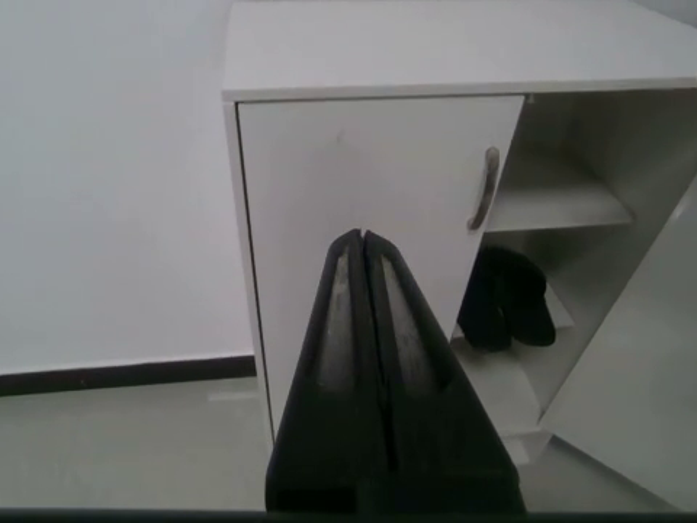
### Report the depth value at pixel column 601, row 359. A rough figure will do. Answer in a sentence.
Pixel column 601, row 359 sits about 67cm away.

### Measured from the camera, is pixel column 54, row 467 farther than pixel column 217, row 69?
yes

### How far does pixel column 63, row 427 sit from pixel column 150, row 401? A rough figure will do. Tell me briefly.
Estimated: 17cm.

